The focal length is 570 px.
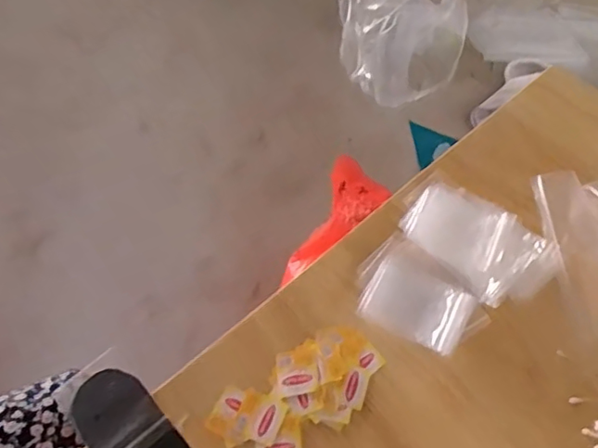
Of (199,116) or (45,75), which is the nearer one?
(199,116)

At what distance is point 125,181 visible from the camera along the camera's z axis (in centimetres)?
162.3

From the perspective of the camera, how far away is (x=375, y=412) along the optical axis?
55.9 centimetres

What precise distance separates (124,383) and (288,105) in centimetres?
98.3

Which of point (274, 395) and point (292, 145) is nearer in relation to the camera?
point (274, 395)

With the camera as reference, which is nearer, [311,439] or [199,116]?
[311,439]

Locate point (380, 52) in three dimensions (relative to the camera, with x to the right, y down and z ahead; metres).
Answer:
(0.193, -0.403, 1.306)

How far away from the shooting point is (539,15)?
4.969ft

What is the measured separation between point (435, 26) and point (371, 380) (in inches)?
41.50

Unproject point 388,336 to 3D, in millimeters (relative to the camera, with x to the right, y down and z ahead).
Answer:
(93, 113, 585)

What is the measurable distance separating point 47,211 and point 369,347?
1332 millimetres

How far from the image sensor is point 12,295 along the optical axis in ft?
3.852

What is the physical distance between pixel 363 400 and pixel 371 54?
0.960 metres

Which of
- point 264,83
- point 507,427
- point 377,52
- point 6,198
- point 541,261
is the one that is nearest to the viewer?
point 507,427

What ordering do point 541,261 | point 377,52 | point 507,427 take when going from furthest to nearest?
point 377,52
point 541,261
point 507,427

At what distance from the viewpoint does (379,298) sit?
0.605m

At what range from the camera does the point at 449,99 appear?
1.420 meters

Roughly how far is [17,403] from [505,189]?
1.895 feet

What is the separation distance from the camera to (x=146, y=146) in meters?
1.578

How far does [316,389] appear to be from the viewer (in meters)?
0.570

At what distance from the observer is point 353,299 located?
0.609m

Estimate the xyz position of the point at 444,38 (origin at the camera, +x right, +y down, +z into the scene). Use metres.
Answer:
(0.362, -0.461, 1.359)

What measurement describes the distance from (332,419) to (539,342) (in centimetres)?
22.4
